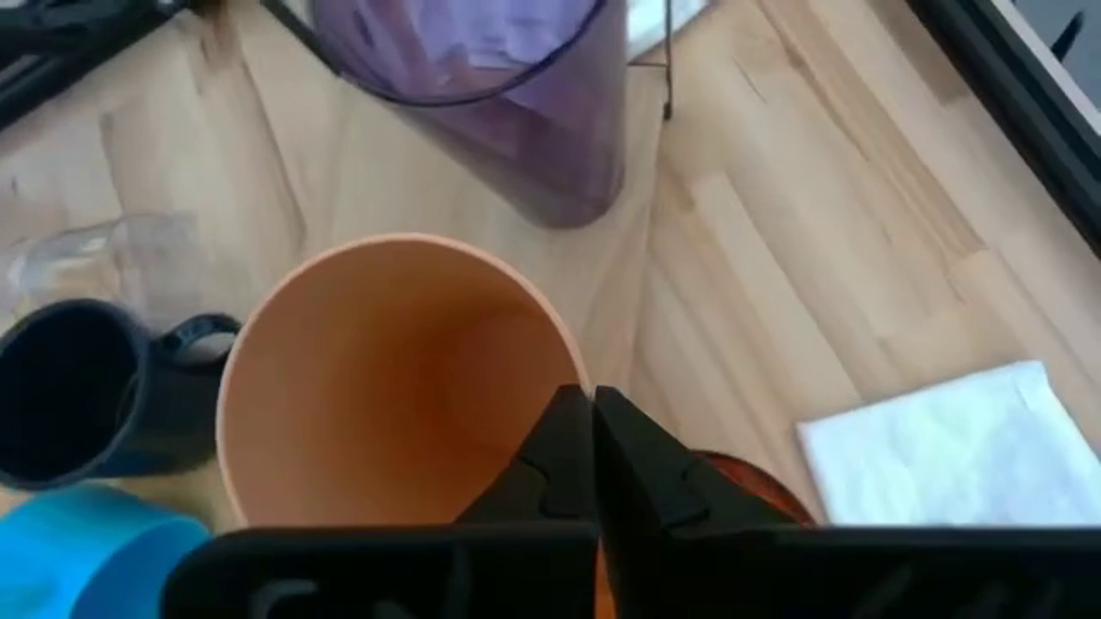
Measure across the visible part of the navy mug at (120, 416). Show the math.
Actual size ~ 9.0 cm
Endpoints: (120, 310), (120, 475)
Size in pixels = 475 - 310 = 165 px
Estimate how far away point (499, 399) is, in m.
0.178
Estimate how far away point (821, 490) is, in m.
0.282
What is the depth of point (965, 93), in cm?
29.7
